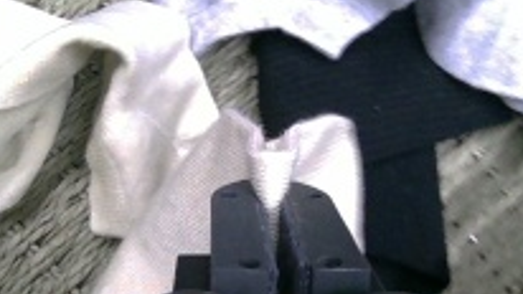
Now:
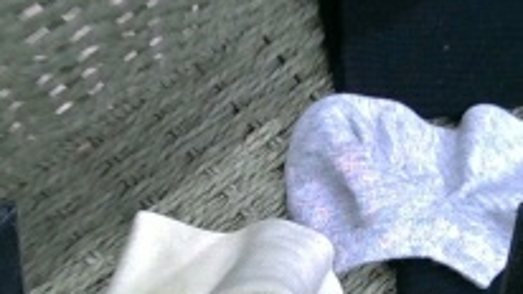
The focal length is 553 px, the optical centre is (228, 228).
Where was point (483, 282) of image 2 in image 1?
[334, 52]
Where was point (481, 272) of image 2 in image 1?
[330, 41]
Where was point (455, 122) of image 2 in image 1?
out of view
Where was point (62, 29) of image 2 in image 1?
out of view
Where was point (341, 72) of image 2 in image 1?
out of view
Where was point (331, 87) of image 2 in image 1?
out of view
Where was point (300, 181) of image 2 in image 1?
out of view
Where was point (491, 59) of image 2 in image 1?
out of view
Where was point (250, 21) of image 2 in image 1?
out of view
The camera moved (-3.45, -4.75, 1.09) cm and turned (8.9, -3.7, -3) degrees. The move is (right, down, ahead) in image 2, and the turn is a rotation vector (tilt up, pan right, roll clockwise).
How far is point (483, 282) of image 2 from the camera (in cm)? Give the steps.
Same point in image 1: (334, 52)
Lens distortion: small
Without the rotation = (334, 52) rotated by (-8.9, 3.7, 3) degrees = (374, 147)
Parallax in y = 147 - 282 = -135 px
Pixels from centre = 147 - 228 = -81 px
Depth = (focal length * move down - pixels from centre * move ahead) / parallax = (553 * (-4.75) - (-81) * 1.09) / (-135) = (-2626.75 - (-88.29)) / (-135) = -2538.46 / (-135) = 18.8 cm
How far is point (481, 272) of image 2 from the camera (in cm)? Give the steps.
Same point in image 1: (330, 41)
Lens distortion: small
Without the rotation = (330, 41) rotated by (-8.9, 3.7, 3) degrees = (370, 137)
Parallax in y = 137 - 272 = -135 px
Pixels from centre = 137 - 228 = -91 px
Depth = (focal length * move down - pixels from centre * move ahead) / parallax = (553 * (-4.75) - (-91) * 1.09) / (-135) = (-2626.75 - (-99.19)) / (-135) = -2527.56 / (-135) = 18.7 cm
